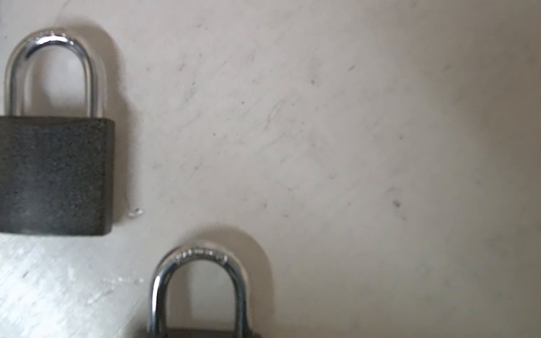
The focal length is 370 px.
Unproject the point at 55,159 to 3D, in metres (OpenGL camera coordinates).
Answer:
(-0.054, 0.002, -0.083)

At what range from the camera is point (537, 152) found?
0.114 metres

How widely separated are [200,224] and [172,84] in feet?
0.121

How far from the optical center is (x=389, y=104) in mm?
108

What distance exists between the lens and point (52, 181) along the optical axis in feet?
0.271

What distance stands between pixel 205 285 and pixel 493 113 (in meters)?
0.088

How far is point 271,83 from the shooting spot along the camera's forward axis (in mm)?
102

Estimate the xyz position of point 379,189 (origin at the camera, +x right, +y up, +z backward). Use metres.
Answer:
(0.028, -0.005, -0.108)

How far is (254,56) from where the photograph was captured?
102 mm

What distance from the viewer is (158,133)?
0.321 feet

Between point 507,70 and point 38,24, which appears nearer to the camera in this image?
point 38,24

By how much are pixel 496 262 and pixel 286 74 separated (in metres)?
0.072

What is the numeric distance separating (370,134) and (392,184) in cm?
1.4

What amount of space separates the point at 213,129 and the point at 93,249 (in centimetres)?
4.6

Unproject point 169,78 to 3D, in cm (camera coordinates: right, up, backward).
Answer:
(-2.8, 2.4, -9.8)

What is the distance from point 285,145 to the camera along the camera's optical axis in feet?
0.339

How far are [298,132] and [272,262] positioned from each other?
0.111 ft

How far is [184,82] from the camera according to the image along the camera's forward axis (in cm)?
9.9

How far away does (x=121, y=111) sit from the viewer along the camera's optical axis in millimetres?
96
